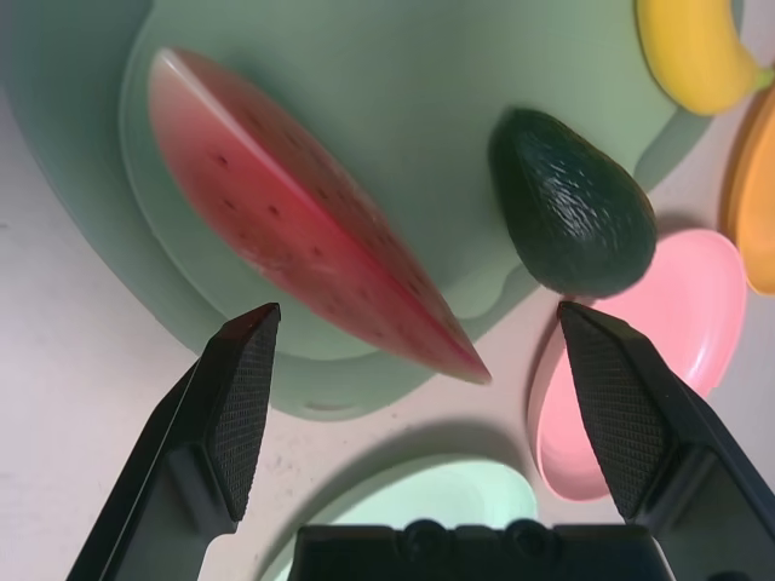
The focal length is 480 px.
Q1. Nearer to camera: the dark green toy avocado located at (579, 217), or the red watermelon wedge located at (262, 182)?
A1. The red watermelon wedge is nearer the lens.

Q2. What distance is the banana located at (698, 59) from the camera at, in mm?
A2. About 219 mm.

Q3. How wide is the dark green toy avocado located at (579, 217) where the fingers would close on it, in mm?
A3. I'd put it at 56 mm.

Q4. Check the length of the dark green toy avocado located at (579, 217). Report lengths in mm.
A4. Around 84 mm, longest side.

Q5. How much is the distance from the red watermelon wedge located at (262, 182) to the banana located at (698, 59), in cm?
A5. Best guess: 22.0 cm.

